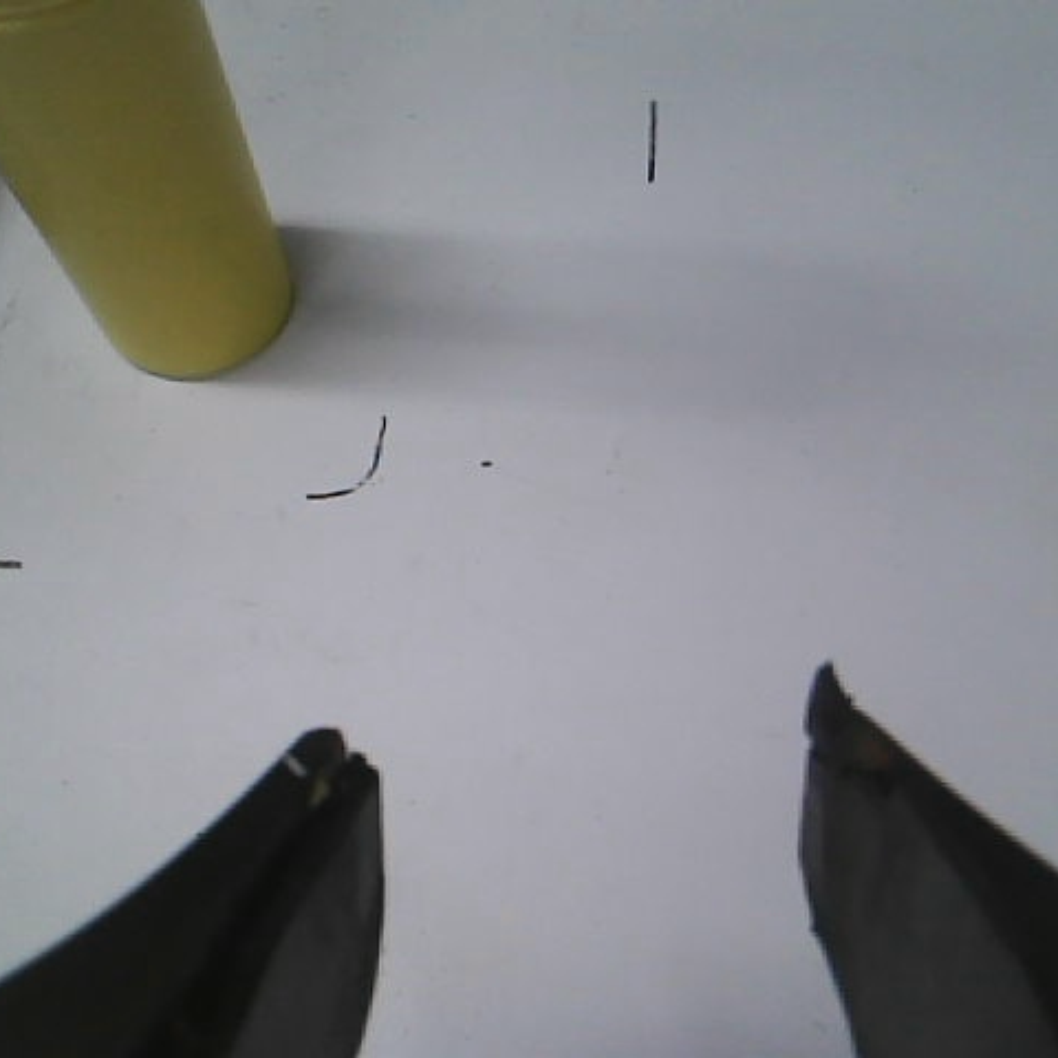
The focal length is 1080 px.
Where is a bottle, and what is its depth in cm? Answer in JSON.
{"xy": [98, 100], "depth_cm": 25.0}
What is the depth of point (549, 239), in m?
0.39
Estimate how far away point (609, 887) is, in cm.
29.7
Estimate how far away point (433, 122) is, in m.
0.41
